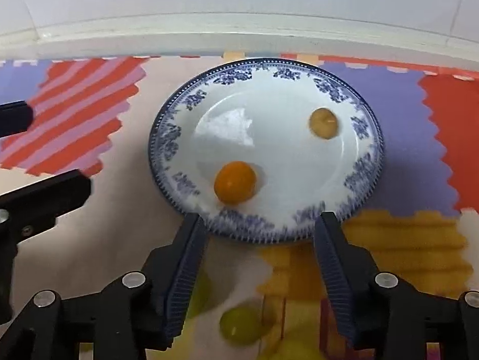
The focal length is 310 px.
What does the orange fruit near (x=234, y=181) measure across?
3.6 cm
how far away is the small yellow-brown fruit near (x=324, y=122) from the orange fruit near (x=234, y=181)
10.6 cm
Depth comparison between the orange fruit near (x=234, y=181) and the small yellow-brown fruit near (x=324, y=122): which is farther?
the small yellow-brown fruit
